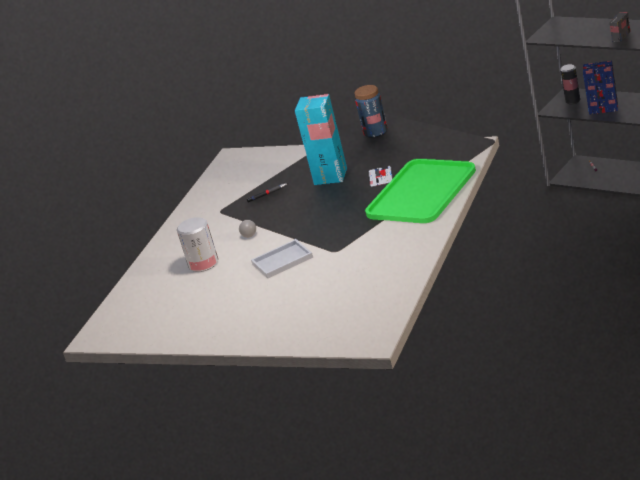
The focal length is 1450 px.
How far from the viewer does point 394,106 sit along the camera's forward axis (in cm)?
612.8

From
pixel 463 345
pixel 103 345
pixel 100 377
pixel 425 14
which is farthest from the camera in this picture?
pixel 425 14

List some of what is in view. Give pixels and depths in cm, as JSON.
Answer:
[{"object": "can", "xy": [197, 244], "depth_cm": 335.6}]

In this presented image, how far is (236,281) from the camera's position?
3.322 meters

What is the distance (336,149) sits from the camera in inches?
141.46

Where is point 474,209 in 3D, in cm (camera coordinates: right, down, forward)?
(55.8, -11.0, 522.9)

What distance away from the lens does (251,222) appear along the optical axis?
3469mm

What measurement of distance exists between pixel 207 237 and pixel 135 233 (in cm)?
234.8

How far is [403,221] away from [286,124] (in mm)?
2896

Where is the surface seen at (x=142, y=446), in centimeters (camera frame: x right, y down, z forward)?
(-54.5, 63.3, 444.5)

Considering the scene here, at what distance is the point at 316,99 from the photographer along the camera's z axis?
3564mm

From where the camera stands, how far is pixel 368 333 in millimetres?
3015

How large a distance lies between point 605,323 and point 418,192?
1219 mm

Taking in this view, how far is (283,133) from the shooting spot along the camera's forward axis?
6148 millimetres

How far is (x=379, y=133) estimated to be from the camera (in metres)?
3.785

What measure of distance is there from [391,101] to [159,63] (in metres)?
1.509

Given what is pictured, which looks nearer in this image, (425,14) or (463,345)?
(463,345)

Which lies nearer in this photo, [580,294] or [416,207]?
[416,207]
